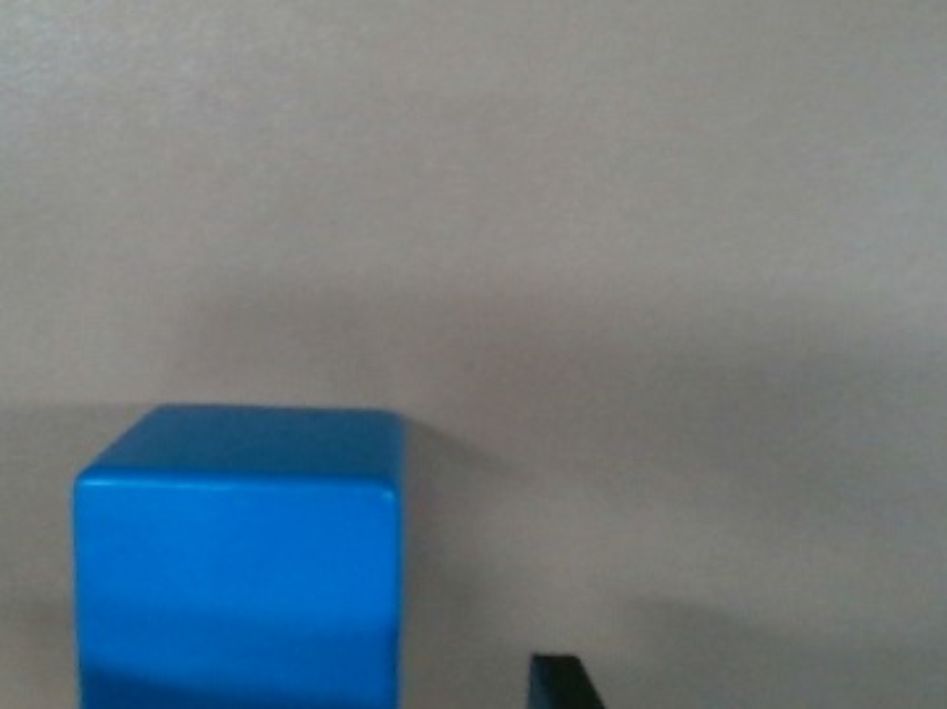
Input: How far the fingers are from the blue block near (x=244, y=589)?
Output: Approx. 1.0 in.
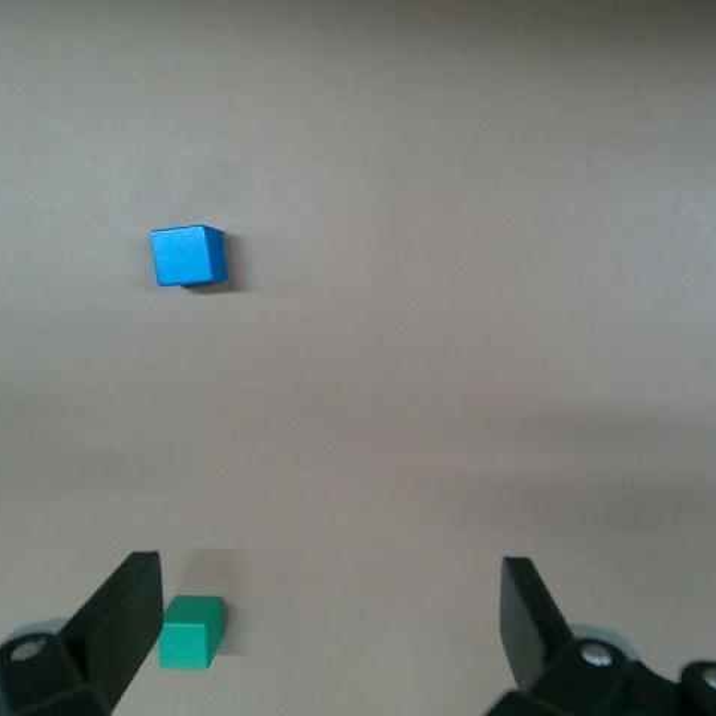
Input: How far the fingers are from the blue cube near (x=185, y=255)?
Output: Approx. 15.6 in.
